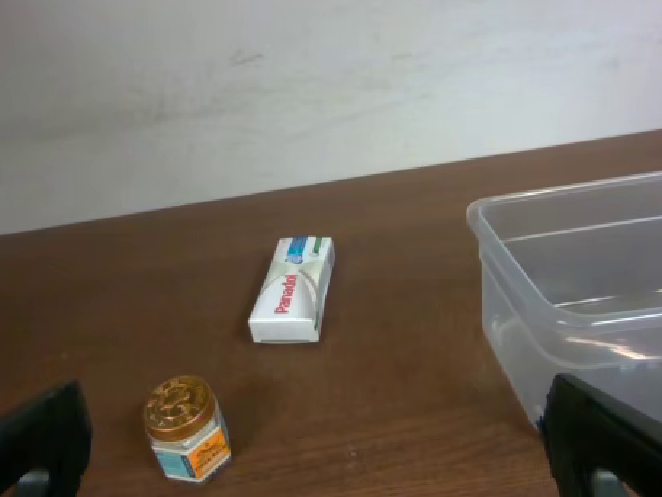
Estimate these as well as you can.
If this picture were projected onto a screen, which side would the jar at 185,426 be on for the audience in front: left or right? Left
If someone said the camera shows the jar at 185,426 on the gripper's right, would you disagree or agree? Disagree
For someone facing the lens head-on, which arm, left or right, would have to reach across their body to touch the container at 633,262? Right
